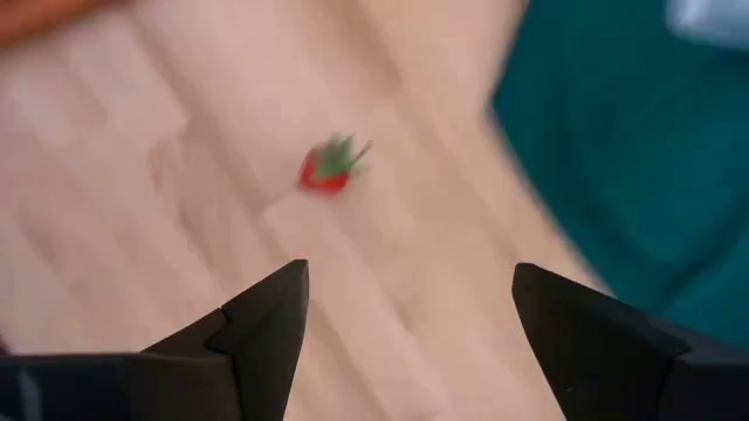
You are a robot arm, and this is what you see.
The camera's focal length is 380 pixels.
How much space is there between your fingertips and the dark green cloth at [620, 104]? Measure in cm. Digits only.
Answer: 23.5
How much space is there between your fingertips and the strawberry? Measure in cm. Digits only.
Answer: 16.7
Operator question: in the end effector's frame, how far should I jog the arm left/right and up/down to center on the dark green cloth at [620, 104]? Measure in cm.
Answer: 15.8 right / 3.5 up
